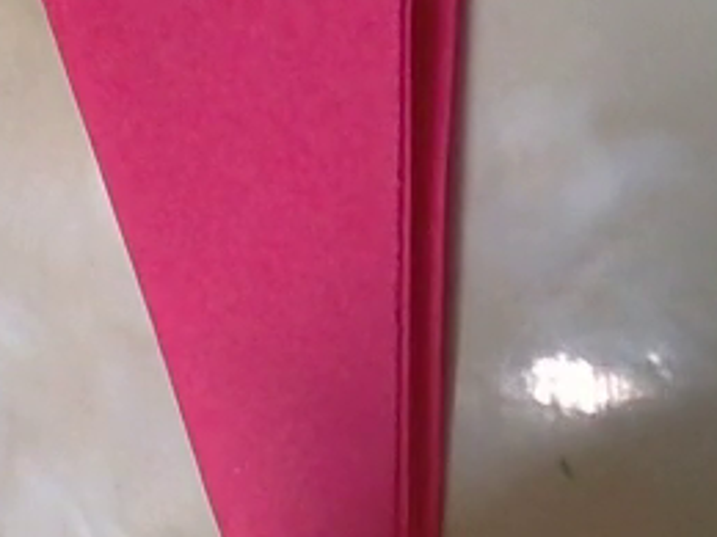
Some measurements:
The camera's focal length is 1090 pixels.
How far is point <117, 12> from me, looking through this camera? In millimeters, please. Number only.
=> 84
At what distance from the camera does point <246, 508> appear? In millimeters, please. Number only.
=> 88
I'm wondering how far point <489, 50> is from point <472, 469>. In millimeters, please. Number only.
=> 28
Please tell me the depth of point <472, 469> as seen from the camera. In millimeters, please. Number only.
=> 74
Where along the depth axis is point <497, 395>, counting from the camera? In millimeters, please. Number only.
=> 71
